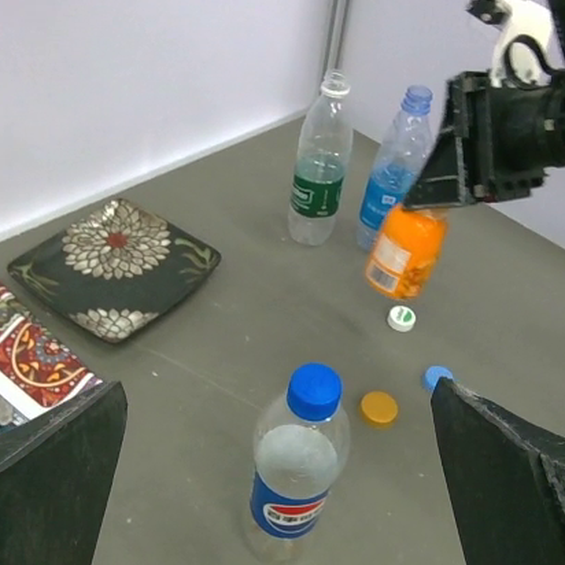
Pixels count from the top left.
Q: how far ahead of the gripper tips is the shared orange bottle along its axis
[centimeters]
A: 29.9 centimetres
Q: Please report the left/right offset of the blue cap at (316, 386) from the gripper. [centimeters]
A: right by 2.2 centimetres
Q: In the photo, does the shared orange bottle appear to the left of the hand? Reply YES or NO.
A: NO
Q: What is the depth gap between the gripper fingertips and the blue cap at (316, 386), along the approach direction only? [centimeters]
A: 8.6 centimetres
